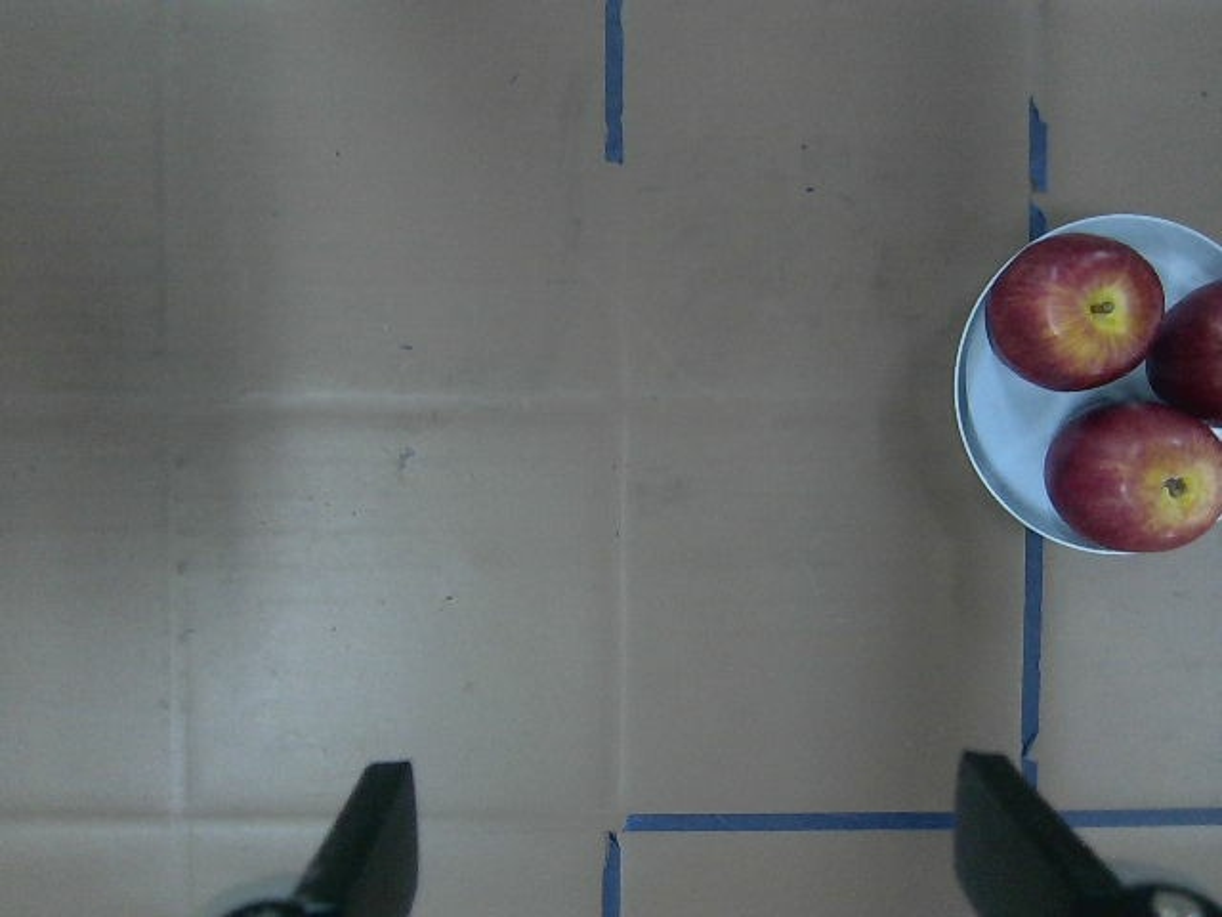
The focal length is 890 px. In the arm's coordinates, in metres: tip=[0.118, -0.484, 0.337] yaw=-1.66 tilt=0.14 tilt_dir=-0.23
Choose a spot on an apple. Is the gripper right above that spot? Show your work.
Apple: at (1075, 304)
Spot straight below the gripper: (632, 585)
Gap right in the image ≈ 0.210 m
Gap up in the image ≈ 0.135 m
Image right, in the arm's axes = (cos(yaw), sin(yaw)) = (cos(-1.66), sin(-1.66)) = (-0.089, -0.996)
Image up, in the arm's axes = (-sin(yaw), cos(yaw)) = (0.996, -0.089)
Move = gap right × image right + gap up × image up = 0.210 × (-0.089, -0.996) + 0.135 × (0.996, -0.089) = (0.116, -0.221) m
Target = tip + move = (0.118, -0.484) + (0.116, -0.221) = (0.234, -0.705) m
Length of the move = √(0.116² + (-0.221)²) = 0.250 m
Lined up (within 0.02 m)? 0.250 ≥ 0.02, so no
